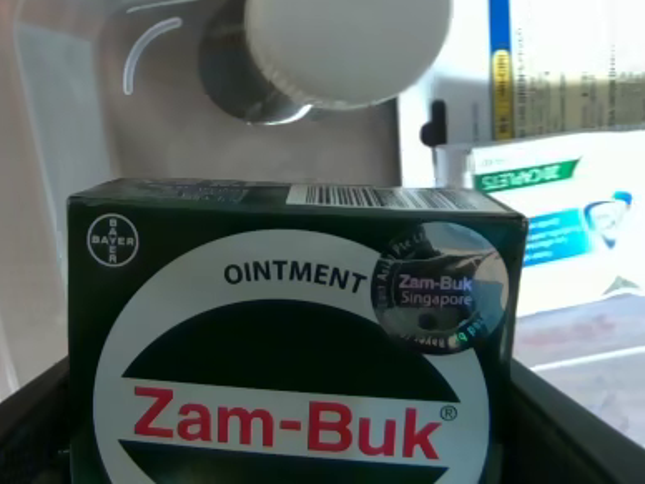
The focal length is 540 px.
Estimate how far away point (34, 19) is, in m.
0.182
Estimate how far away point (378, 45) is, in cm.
7.8
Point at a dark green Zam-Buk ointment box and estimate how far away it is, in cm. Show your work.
Pixel: (295, 335)
Edges: (70, 331), (511, 331)
Span in the image = 511 - 70 = 441 px
Actual span ≈ 6.0 cm
Depth = focal length × actual span / span in the image = 540 × 6.0 / 441 = 7.3 cm
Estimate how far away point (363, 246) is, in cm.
7.0
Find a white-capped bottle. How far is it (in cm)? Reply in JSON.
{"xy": [351, 0], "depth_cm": 7.7}
